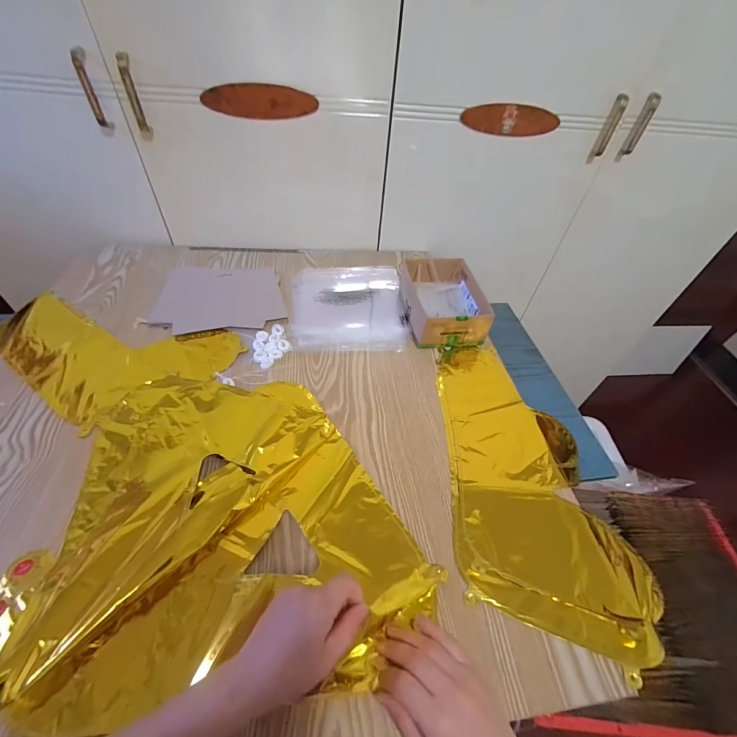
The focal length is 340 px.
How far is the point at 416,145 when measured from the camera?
0.692 metres

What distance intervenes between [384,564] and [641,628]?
0.886ft

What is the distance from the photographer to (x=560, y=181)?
30.39 inches

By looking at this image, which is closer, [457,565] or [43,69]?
[457,565]

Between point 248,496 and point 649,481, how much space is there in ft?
2.873

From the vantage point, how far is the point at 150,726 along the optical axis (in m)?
0.234

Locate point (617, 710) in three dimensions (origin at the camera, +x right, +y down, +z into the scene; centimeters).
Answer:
(36.0, 49.5, 49.8)

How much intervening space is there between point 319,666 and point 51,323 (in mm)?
665

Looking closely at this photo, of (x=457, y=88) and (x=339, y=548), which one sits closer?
(x=339, y=548)

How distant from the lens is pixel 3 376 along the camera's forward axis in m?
0.506

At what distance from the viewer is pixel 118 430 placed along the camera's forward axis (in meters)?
0.458

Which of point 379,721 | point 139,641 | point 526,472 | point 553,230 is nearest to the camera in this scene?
point 379,721

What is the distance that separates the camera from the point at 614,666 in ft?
1.094

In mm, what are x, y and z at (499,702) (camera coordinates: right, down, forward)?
(117, 298, 307)

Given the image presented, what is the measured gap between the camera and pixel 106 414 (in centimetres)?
47.4

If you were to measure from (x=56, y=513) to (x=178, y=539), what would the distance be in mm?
157

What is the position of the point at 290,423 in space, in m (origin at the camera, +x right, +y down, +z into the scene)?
(-0.105, 0.074, 0.465)

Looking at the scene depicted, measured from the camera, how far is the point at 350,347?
602 millimetres

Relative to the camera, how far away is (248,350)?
56.8 cm

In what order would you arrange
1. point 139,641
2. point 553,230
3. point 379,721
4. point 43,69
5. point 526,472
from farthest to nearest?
point 43,69 > point 553,230 > point 526,472 > point 139,641 > point 379,721

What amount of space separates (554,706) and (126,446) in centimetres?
54.1

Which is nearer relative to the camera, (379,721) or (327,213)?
(379,721)

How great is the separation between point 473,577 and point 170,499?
34.5cm
